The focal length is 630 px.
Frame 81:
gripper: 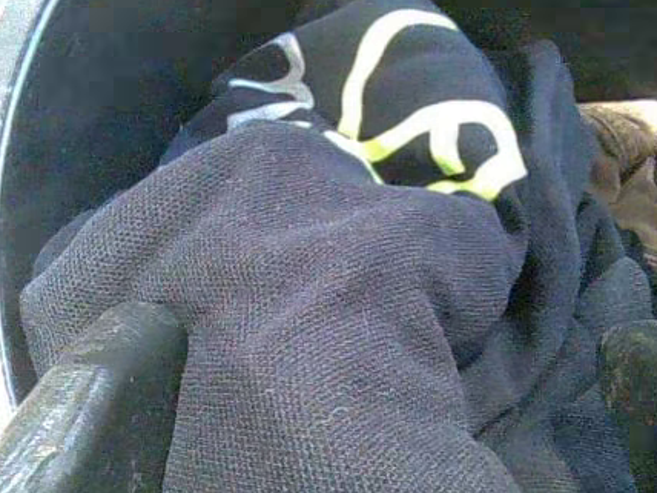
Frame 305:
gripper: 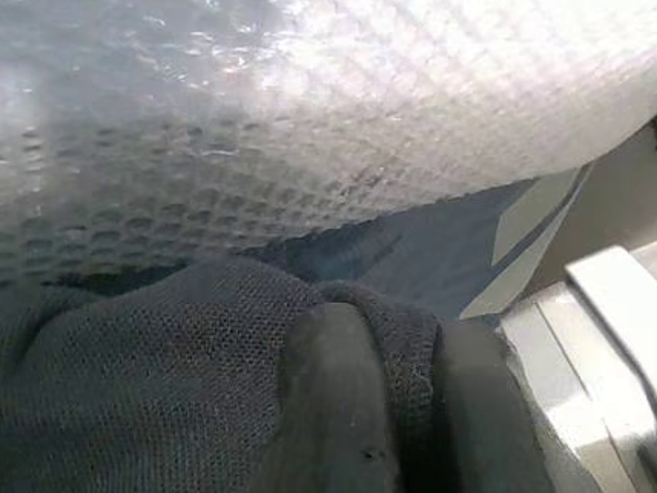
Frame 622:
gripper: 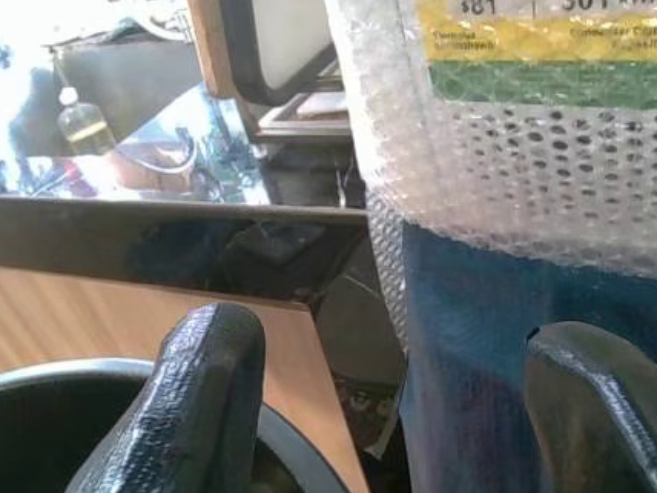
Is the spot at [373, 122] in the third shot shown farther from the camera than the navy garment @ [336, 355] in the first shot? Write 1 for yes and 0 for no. 1
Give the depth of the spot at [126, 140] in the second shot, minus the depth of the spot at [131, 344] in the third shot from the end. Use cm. 6.2 centimetres
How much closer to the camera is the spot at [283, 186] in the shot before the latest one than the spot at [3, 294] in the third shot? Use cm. 59.8 centimetres
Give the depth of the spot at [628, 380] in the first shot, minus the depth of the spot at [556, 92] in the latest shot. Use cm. -9.0 centimetres
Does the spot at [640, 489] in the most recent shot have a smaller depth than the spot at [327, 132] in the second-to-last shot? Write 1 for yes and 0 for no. 1
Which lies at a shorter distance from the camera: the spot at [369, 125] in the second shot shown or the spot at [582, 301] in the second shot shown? The spot at [582, 301] in the second shot shown
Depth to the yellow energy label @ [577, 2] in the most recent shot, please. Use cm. Approximately 16.2 centimetres
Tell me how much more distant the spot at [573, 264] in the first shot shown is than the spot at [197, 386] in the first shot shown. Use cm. Approximately 7.2 centimetres
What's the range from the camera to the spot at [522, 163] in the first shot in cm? Approximately 19.2 centimetres
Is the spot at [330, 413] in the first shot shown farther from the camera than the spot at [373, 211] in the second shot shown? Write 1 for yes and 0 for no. 0
